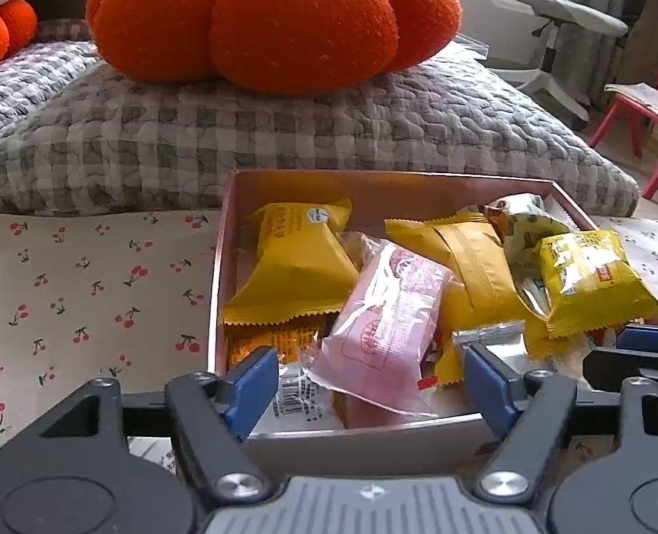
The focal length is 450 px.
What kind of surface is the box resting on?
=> It is resting on a pale cloth printed with small red cherries.
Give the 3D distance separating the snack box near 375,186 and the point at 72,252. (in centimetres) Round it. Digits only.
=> 22
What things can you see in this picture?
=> There is a box of wrapped snacks, a checked quilted cushion, a large orange plush object, a cherry-print cloth, part of a chair, a red stool and the gripper's jaws.
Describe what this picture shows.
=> A dark gripper with blue pads is in front of an open box filled with yellow, pink and other wrapped snacks, with a checked cushion and an orange plush object behind it.
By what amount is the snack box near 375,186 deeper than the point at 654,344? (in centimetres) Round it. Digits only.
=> 16
